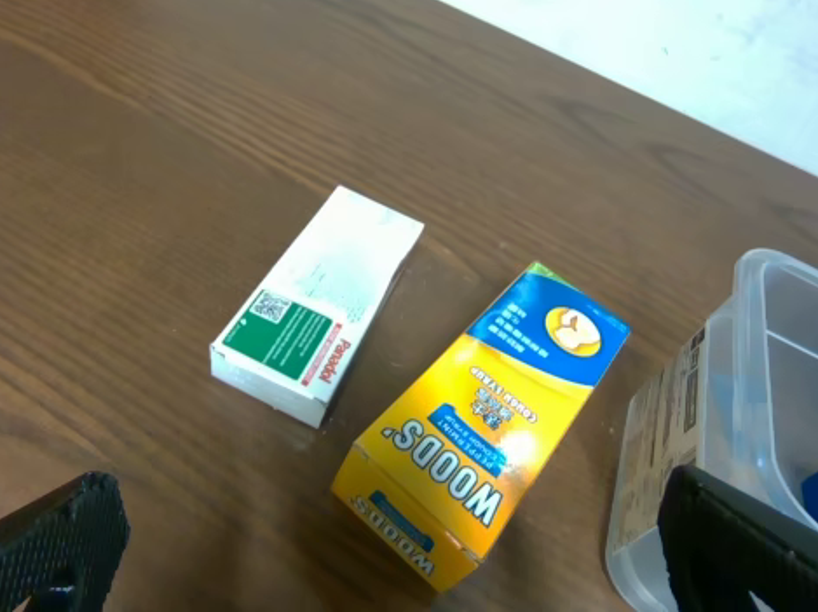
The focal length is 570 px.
jaw tip to the yellow box at [447, 461] distance (millimeters)	108
gripper lateral delta to the container at [790, 393] (millimeters)	right: 173
end effector to the container at [790, 393] axial (millimeters)	124
